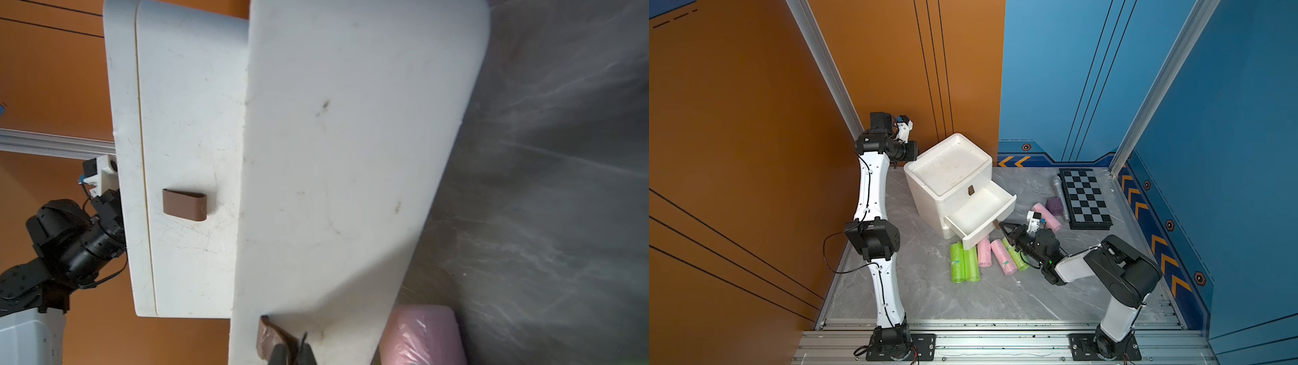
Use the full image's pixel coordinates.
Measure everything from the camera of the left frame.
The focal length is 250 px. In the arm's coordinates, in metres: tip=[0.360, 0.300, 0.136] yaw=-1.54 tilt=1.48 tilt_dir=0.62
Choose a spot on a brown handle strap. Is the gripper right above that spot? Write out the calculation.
Brown handle strap: at (266, 337)
Where the gripper would land: (558, 362)
Offset right in the picture ≈ -0.006 m
Offset up in the picture ≈ 0.007 m
Picture right, in the arm's axes = (cos(yaw), sin(yaw)) = (cos(-1.54), sin(-1.54)) = (0.031, -1.000)
Picture up, in the arm's axes = (-sin(yaw), cos(yaw)) = (1.000, 0.031)
Move = offset right · picture right + offset up · picture up = -0.006 · (0.031, -1.000) + 0.007 · (1.000, 0.031) = (0.007, 0.006) m
New position = tip + move = (0.360, 0.300) + (0.007, 0.006) = (0.367, 0.306) m
Length of the move = √(0.007² + 0.006²) = 0.009 m
Lined up (within 0.02 m)? 0.009 < 0.02, so yes
